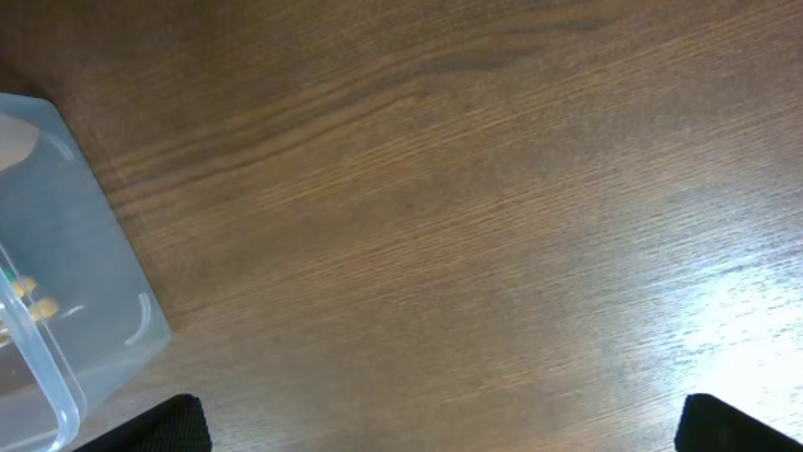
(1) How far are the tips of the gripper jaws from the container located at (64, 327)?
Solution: 22.7 centimetres
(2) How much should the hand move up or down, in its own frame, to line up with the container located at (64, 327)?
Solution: 6.4 centimetres down
